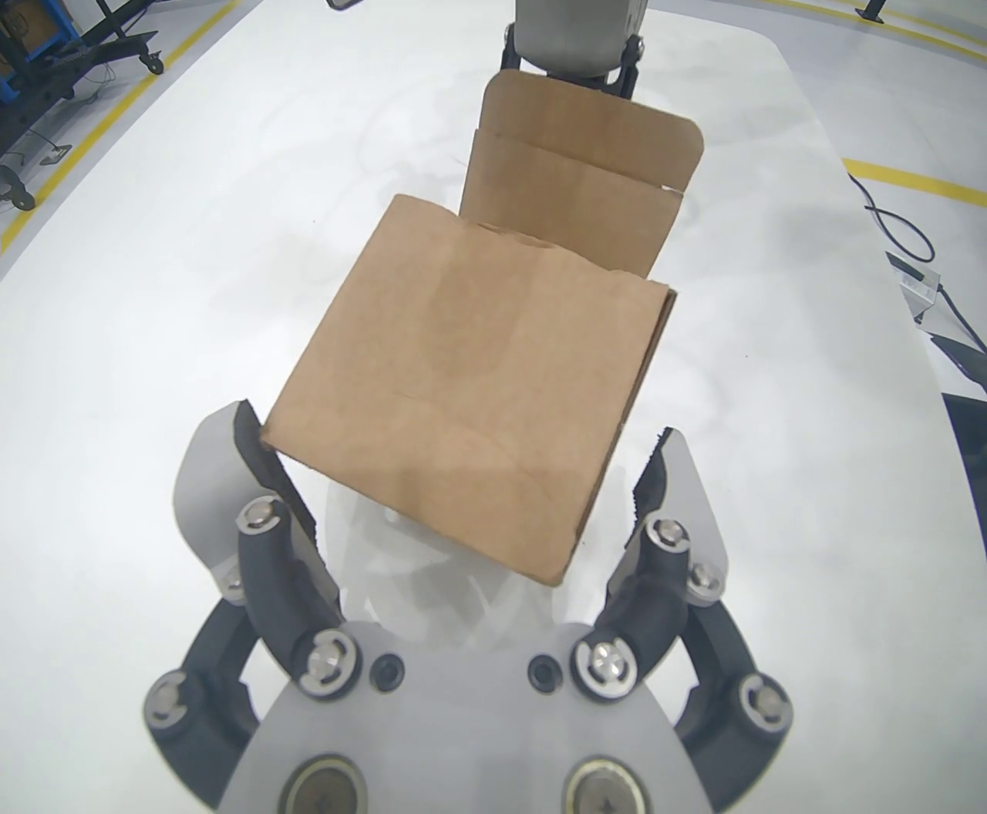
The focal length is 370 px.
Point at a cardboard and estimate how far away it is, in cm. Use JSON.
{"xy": [467, 380], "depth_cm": 10.1}
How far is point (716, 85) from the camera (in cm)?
31.4
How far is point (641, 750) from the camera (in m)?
0.05
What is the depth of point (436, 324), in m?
0.11
